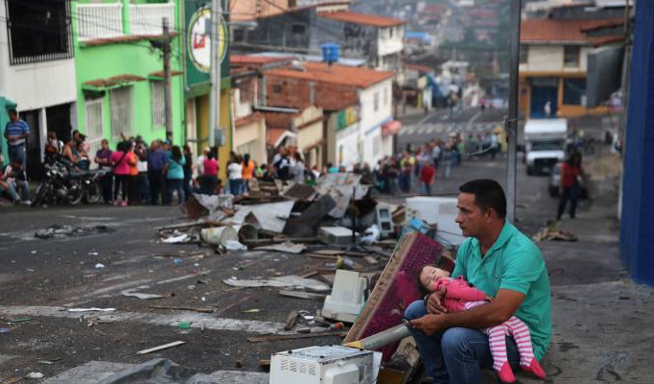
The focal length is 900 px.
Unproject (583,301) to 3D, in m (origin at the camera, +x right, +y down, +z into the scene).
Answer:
(2.30, 0.99, 8.10)

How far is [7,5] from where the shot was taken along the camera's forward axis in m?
22.5

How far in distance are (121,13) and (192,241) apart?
1829 cm

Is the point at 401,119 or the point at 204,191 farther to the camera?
the point at 401,119

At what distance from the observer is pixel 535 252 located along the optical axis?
17.7ft

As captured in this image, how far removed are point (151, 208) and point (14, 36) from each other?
6915 millimetres

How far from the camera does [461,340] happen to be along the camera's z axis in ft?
17.1

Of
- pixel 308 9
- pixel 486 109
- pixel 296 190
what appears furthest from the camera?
pixel 308 9

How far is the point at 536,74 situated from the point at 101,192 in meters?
59.5

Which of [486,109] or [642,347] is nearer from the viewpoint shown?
[642,347]

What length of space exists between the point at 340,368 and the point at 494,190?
4.62 ft

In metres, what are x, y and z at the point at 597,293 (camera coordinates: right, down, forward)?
(2.56, 0.95, 8.51)

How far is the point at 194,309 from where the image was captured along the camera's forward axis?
883cm

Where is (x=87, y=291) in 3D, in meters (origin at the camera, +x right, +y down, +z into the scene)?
(-2.55, 1.06, 9.65)

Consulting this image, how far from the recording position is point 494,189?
5474 mm

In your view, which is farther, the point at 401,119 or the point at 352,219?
the point at 401,119

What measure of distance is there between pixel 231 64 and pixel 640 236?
123 feet

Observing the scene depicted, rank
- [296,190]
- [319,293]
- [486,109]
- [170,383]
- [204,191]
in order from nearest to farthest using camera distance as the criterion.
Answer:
[170,383] < [319,293] < [486,109] < [296,190] < [204,191]

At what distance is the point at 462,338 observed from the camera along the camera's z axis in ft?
17.1

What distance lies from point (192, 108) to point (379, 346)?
30.6m

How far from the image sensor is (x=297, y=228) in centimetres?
1347

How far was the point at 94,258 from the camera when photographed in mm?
11770

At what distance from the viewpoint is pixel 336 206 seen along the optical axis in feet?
45.0
